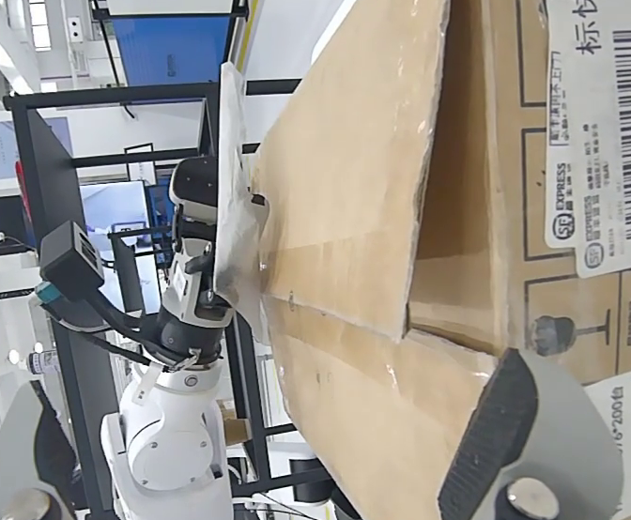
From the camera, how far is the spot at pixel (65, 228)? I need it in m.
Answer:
0.342
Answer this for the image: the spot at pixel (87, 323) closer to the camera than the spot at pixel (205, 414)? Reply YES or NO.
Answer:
YES
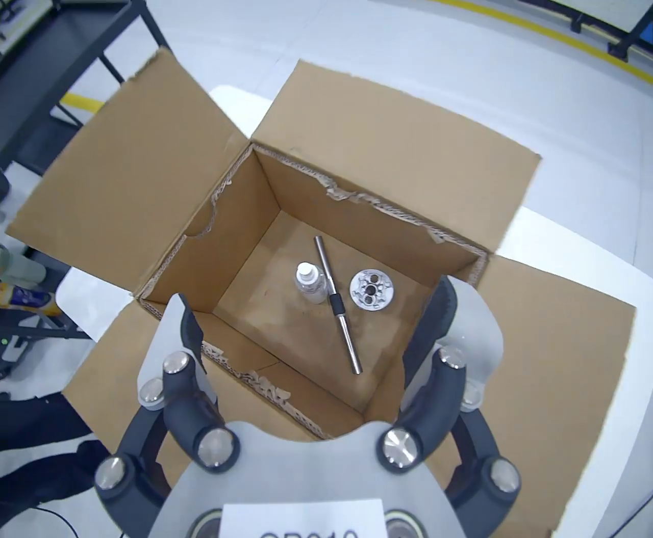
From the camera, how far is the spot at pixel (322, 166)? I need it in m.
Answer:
0.287
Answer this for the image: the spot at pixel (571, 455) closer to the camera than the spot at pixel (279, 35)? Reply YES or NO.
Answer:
YES
